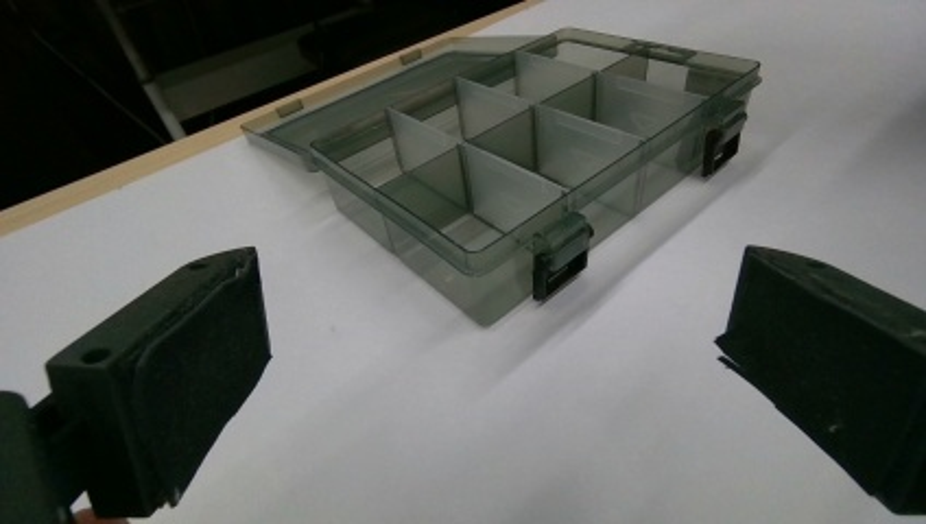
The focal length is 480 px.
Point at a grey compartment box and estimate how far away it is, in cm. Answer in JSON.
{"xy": [492, 158], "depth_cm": 20.4}
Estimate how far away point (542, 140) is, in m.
0.244
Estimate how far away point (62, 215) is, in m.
0.304
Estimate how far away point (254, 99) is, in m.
1.590
